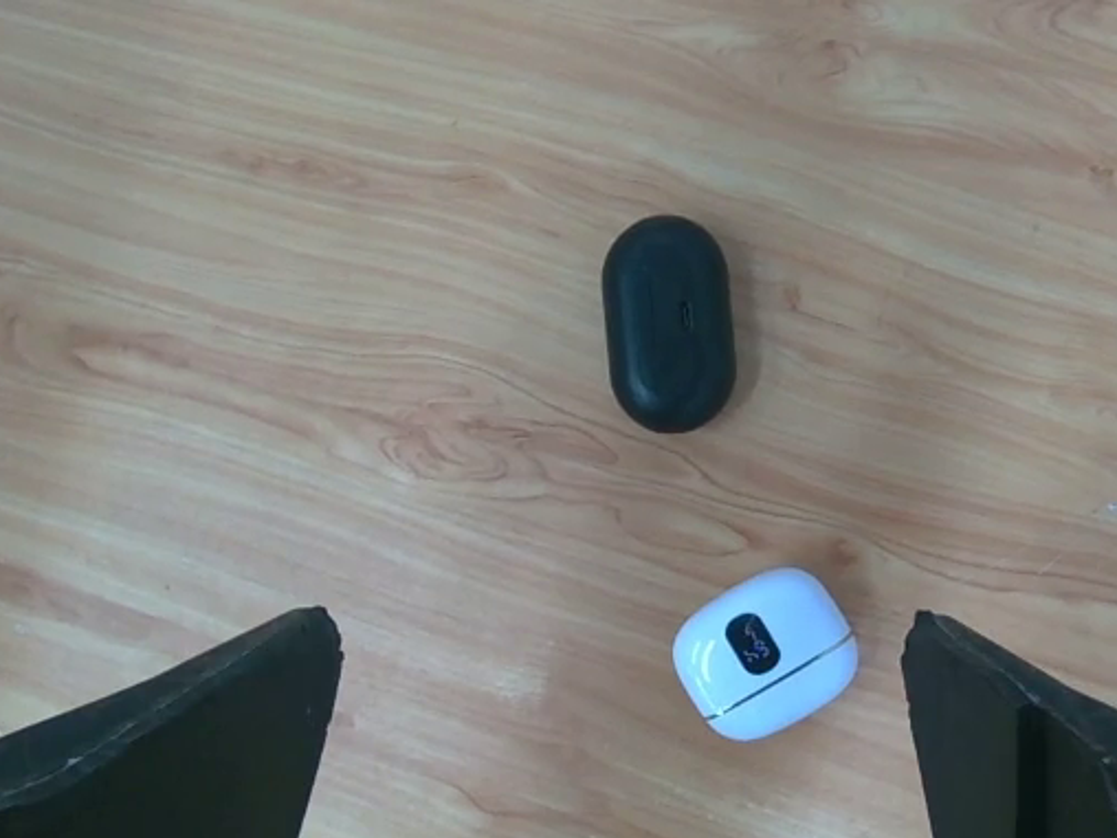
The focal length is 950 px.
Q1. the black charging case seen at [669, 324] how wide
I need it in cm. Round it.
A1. roughly 4 cm

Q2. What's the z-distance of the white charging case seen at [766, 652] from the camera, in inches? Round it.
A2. Around 11 in.

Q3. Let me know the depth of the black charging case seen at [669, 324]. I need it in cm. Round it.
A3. That's 29 cm.

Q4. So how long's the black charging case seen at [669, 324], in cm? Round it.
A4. 7 cm end to end.

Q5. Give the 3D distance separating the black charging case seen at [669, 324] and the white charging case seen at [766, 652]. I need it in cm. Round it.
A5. I get 10 cm.

